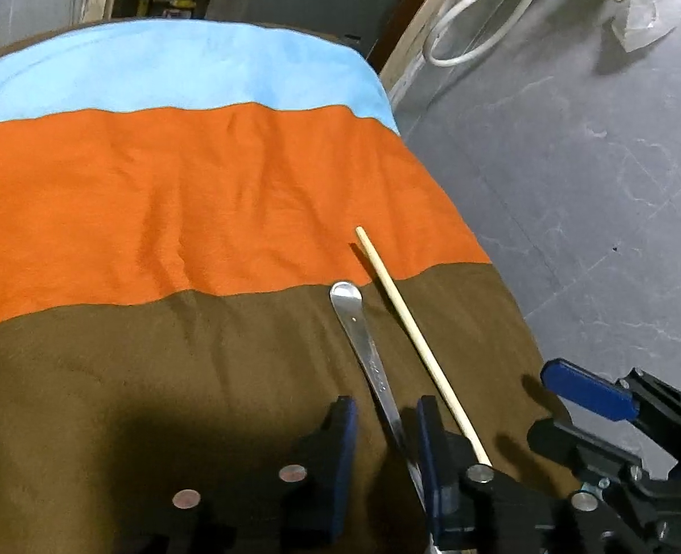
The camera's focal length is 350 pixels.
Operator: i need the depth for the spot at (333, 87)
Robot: approx. 28.3cm
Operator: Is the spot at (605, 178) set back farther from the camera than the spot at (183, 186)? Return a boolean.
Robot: true
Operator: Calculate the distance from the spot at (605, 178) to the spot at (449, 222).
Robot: approx. 51.3cm
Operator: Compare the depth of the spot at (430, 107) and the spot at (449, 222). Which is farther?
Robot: the spot at (430, 107)
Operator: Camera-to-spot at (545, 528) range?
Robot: approx. 5.3cm
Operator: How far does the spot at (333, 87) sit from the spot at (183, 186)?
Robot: approx. 18.4cm
